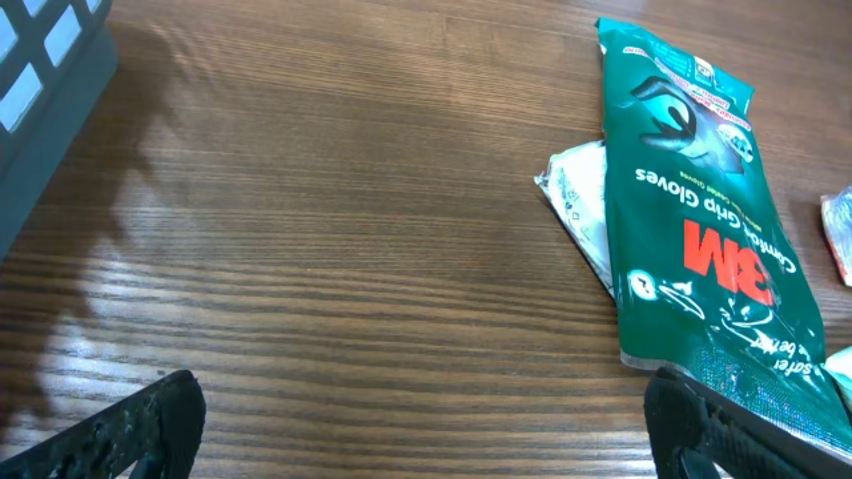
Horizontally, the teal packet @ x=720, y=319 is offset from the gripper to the right.
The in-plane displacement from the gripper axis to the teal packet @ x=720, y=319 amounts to 142 millimetres right and 53 millimetres down.
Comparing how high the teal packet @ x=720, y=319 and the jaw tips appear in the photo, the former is higher.
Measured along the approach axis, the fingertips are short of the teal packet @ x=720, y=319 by 98 millimetres.
